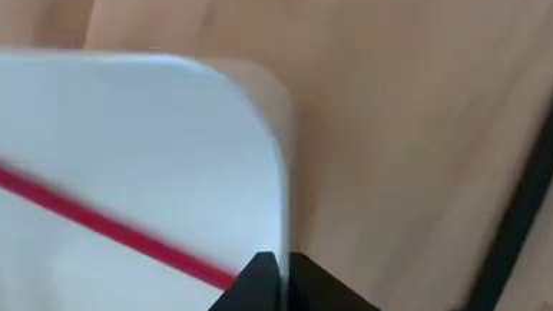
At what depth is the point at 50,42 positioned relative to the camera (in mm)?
192

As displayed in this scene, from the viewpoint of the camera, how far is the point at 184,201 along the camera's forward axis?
19.5 centimetres

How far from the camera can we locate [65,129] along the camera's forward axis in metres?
0.195

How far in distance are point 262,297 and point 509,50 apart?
0.136 meters

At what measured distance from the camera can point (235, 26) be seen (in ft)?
0.591

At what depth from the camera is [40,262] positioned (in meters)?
0.211

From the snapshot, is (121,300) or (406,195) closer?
(406,195)

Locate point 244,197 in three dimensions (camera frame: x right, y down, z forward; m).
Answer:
(-0.014, 0.017, 0.191)

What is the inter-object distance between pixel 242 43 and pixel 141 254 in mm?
102

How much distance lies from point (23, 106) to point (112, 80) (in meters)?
0.043

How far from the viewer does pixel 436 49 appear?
172mm

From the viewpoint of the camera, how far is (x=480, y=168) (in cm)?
17.9

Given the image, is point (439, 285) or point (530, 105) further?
point (439, 285)

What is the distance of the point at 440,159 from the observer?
180 mm

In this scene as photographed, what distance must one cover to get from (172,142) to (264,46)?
2.09 inches

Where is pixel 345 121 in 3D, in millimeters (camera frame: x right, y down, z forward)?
(26, -13, 182)
